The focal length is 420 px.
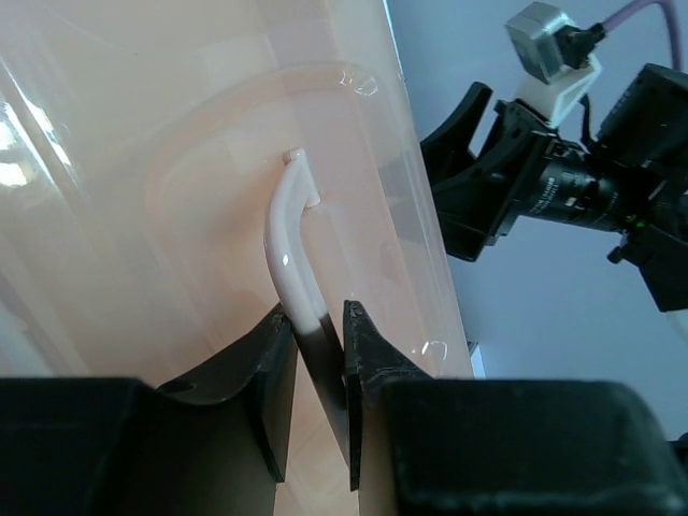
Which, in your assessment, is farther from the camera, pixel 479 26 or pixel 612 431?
pixel 479 26

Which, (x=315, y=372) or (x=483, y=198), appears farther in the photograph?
(x=483, y=198)

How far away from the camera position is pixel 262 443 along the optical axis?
0.262ft

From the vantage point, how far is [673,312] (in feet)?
1.010

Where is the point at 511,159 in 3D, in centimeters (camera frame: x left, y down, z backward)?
(-11.0, -6.4, -26.3)

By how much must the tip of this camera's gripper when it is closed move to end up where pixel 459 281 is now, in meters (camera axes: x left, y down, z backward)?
(-0.236, 0.019, -0.637)

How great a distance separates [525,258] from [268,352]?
0.684 m

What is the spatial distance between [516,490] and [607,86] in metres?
0.641

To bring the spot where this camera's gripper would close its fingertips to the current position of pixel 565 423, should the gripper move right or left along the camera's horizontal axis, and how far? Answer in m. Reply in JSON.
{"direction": "right", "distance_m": 0.023}

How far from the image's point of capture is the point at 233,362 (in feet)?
0.289

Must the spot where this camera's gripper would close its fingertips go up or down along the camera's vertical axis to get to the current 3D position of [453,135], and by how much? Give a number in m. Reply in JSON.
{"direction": "up", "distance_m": 0.115}

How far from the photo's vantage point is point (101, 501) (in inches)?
1.30

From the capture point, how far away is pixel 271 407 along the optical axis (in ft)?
0.289

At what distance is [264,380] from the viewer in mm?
81

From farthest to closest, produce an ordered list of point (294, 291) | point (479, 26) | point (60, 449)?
point (479, 26) > point (294, 291) > point (60, 449)

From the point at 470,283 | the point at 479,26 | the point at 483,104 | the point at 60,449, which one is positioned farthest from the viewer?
the point at 470,283

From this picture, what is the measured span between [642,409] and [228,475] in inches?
2.10

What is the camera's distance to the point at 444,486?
0.095 ft

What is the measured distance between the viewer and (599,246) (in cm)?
62.1

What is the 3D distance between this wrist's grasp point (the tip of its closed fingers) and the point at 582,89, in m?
0.229

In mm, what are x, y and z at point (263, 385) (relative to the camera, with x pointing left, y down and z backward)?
(14, 23, -80)

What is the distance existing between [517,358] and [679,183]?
1.929 feet

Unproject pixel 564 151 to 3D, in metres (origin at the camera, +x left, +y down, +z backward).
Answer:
(-0.151, -0.073, -0.276)

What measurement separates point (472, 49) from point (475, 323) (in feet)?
1.573

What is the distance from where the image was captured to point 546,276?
27.15 inches

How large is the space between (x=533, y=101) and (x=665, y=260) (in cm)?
14.6
